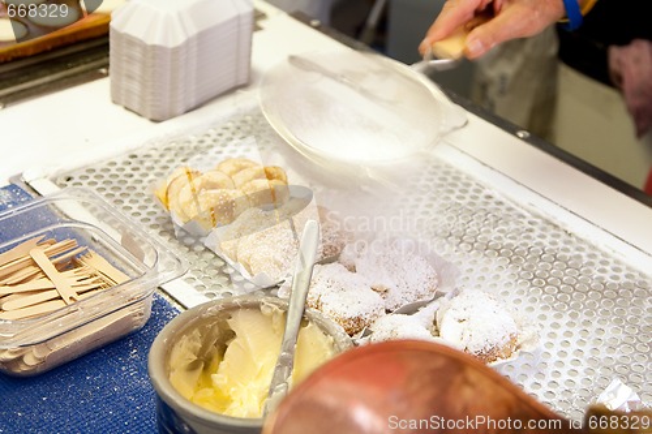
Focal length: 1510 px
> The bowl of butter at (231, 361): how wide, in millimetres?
Looks like 130 mm.
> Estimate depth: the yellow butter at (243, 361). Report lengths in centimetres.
The camera is 107.4 cm from the yellow butter at (243, 361).
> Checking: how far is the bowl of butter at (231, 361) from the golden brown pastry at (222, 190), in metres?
About 0.288 m apart.
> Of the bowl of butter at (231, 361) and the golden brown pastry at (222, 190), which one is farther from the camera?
My answer is the golden brown pastry.
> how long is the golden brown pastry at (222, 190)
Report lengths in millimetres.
113 mm end to end.
